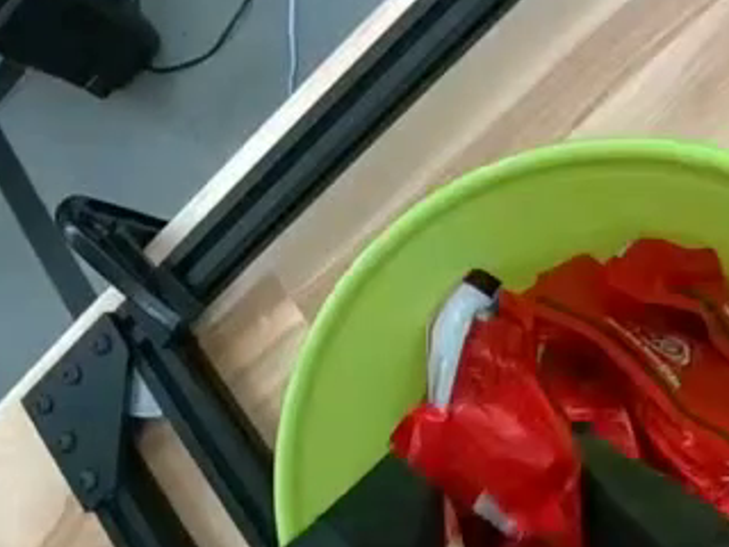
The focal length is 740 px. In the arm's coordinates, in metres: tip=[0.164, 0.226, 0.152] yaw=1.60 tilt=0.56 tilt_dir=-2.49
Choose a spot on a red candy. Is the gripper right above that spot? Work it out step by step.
Red candy: pixel (500, 477)
Spot straight below the gripper: (500, 457)
Gap right in the picture: about 0.005 m
Gap up in the picture: about -0.001 m
Picture right, in the arm's axes = (cos(yaw), sin(yaw)) = (cos(1.60), sin(1.60)) = (-0.029, 1.000)
Picture up, in the arm's axes = (-sin(yaw), cos(yaw)) = (-1.000, -0.029)
Move = gap right * picture right + gap up * picture up = 0.005 * (-0.029, 1.000) + (-0.001) * (-1.000, -0.029) = (0.001, 0.005) m
Target = tip + move = (0.164, 0.226) + (0.001, 0.005) = (0.165, 0.231) m
Length of the move = sqrt(0.001^2 + 0.005^2) = 0.005 m
Lined up (within 0.02 m)? 0.005 < 0.02, so yes
